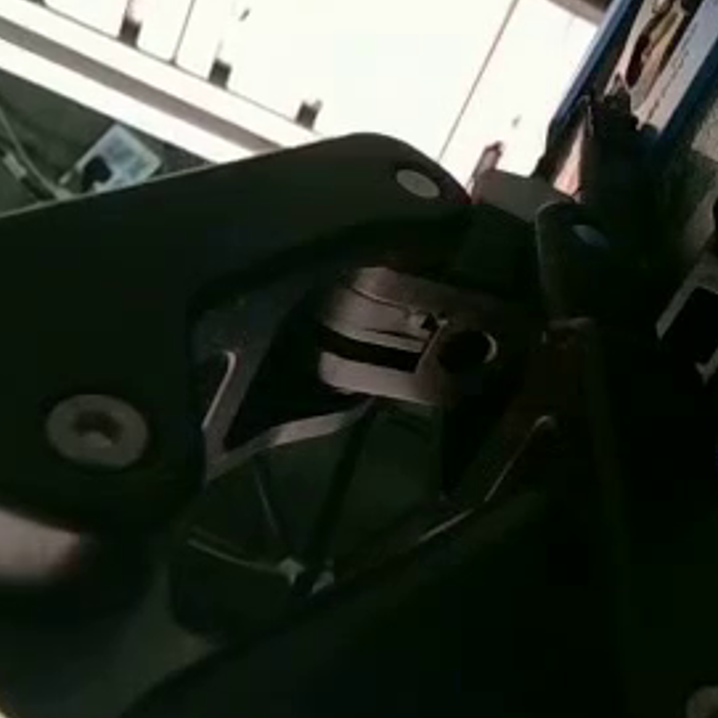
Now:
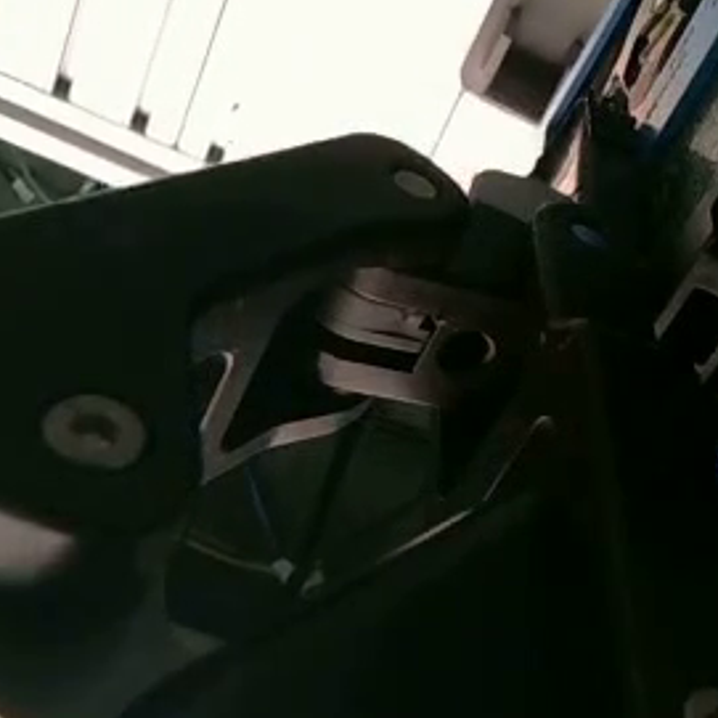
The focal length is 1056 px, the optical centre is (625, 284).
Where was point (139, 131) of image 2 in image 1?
[129, 42]
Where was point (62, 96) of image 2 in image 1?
out of view
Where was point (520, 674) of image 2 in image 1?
on the gripper
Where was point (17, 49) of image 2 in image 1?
out of view
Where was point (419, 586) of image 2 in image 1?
on the gripper
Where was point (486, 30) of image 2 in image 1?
out of view
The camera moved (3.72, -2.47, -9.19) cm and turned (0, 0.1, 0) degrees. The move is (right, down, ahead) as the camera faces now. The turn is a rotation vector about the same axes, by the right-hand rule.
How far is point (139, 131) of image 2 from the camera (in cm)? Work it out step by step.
In image 1: (129, 42)
Lens distortion: small
Without the rotation = (129, 42) rotated by (0, -0.1, 0) degrees = (127, 42)
Disparity in y = 42 - 131 = -89 px
Pixels from centre = 42 - 284 = -242 px
Depth = (focal length * move down - pixels from centre * move ahead) / disparity = (1056 * (-2.47) - (-242) * (-9.19)) / (-89) = (-2608.32 - 2223.98) / (-89) = -4832.3 / (-89) = 54.3 cm
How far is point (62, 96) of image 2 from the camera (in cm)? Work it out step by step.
In image 1: out of view, so can't triangulate
Depth by eye ≈ 53.1 cm
